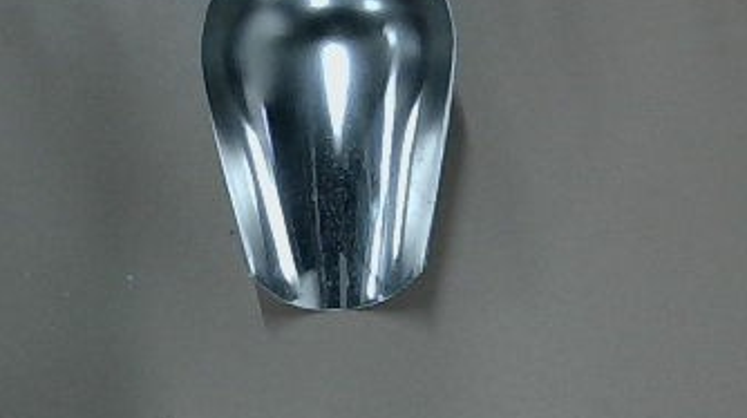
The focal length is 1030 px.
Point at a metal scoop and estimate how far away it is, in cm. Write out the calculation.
Position in the image: (329, 43)
Edges: (204, 31), (452, 31)
Span in the image = 452 − 204 = 248 px
Real span ≈ 9.4 cm
Depth = focal length × real span / span in the image = 1030 × 9.4 / 248 = 39.0 cm
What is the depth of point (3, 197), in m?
0.44
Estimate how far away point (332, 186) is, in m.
0.40
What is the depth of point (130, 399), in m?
0.42
